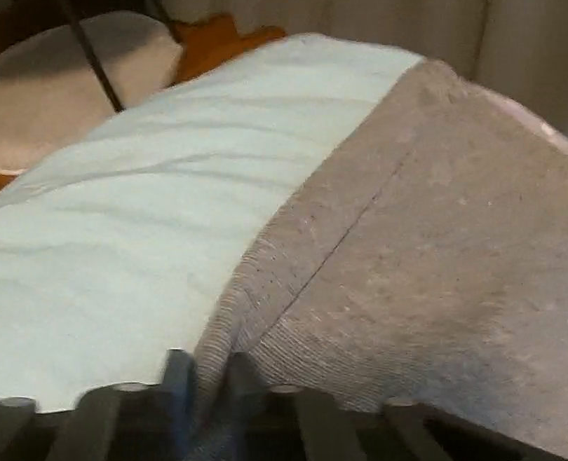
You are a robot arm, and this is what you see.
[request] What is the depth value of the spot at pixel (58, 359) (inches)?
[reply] around 5.9 inches
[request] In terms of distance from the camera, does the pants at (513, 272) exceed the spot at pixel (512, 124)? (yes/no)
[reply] no
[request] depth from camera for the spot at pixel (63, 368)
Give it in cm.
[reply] around 14.8 centimeters
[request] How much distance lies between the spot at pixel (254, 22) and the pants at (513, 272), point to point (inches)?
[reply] around 41.1 inches
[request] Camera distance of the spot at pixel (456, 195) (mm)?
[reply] around 173 millimeters
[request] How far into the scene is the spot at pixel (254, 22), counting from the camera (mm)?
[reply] around 1078 millimeters
